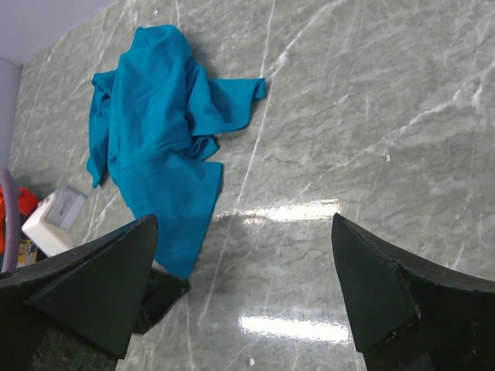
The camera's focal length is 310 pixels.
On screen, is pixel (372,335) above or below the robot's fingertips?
Below.
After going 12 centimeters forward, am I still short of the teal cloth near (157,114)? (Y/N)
Y.
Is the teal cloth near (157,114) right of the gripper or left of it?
Left.
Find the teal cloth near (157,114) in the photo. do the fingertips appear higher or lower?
Lower.
